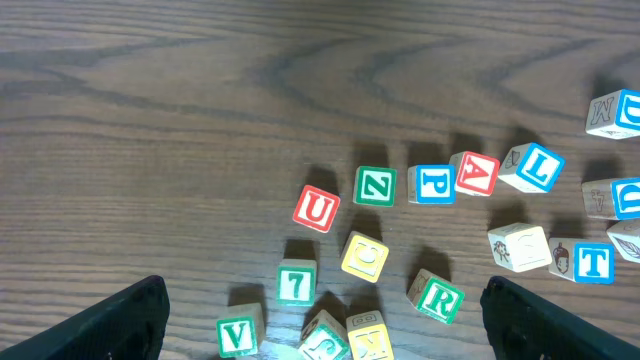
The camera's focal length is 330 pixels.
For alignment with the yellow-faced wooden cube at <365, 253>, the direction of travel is right.
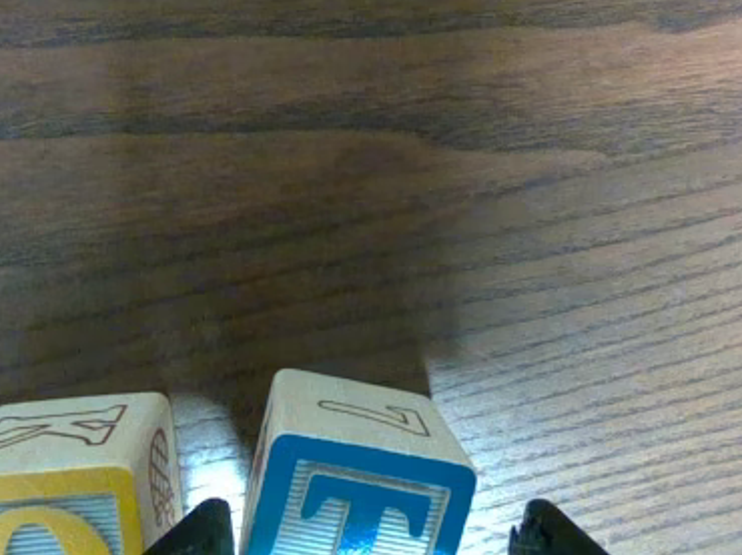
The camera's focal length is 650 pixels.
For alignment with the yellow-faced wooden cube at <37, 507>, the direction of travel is left.
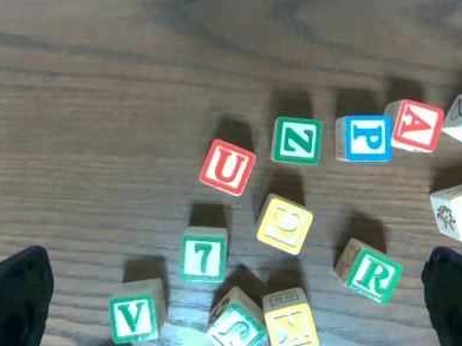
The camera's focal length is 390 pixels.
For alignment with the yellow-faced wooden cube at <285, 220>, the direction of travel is right.
